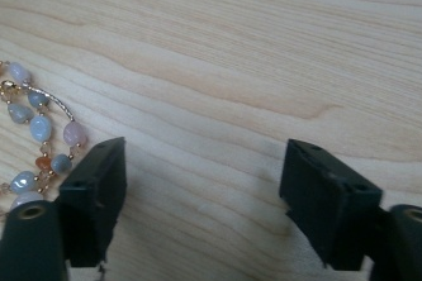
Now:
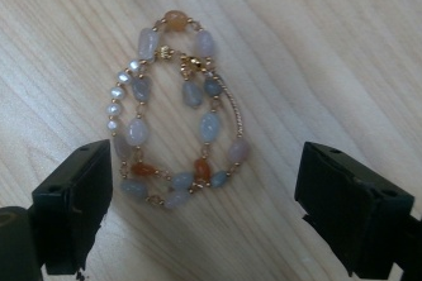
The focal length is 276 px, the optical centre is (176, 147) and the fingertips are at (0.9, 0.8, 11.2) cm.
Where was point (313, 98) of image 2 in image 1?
[132, 73]
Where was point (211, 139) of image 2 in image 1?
[47, 138]
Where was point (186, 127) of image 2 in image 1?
[26, 141]
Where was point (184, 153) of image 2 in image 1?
[28, 163]
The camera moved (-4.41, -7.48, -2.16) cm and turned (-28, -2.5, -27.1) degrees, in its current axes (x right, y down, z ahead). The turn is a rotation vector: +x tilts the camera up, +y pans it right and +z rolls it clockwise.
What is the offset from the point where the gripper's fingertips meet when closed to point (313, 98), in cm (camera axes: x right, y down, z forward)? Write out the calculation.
Match in image 1: (132, 73)
Lens distortion: small
Corrected for the turn = (132, 73) rotated by (28, 2.5, 27.1) degrees = (222, -119)
Parallax in y = -119 - 98 = -217 px
Pixels from centre = -119 - 147 = -266 px
Depth = (focal length · move down - pixels from centre · move ahead) / parallax = (276 · (-7.48) - (-266) · (-2.16)) / (-217) = (-2064.48 - 574.56) / (-217) = -2639.04 / (-217) = 12.2 cm
Right of the camera = (x - centre x) · depth / focal length = (313 - 176) · 12.2 / 276 = 6.1 cm
Down from the camera = (y - centre y) · depth / focal length = (98 - 147) · 12.2 / 276 = -2.2 cm
Offset = (right, down, depth) - fingertips = (6.1, -2.2, 12.2) - (0.9, 0.8, 11.2) = (5.2, -3.0, 1.0) cm
Would the fingertips close on that exact spot? no
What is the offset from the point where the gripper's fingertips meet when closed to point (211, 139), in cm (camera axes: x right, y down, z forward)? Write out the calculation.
Match in image 1: (47, 138)
Lens distortion: small
Corrected for the turn = (47, 138) rotated by (28, 2.5, 27.1) degrees = (93, -76)
Parallax in y = -76 - 139 = -215 px
Pixels from centre = -76 - 147 = -223 px
Depth = (focal length · move down - pixels from centre · move ahead) / parallax = (276 · (-7.48) - (-223) · (-2.16)) / (-215) = (-2064.48 - 481.68) / (-215) = -2546.16 / (-215) = 11.8 cm
Right of the camera = (x - centre x) · depth / focal length = (211 - 176) · 11.8 / 276 = 1.5 cm
Down from the camera = (y - centre y) · depth / focal length = (139 - 147) · 11.8 / 276 = -0.3 cm
Offset = (right, down, depth) - fingertips = (1.5, -0.3, 11.8) - (0.9, 0.8, 11.2) = (0.6, -1.1, 0.6) cm
Would the fingertips close on that exact spot? maybe
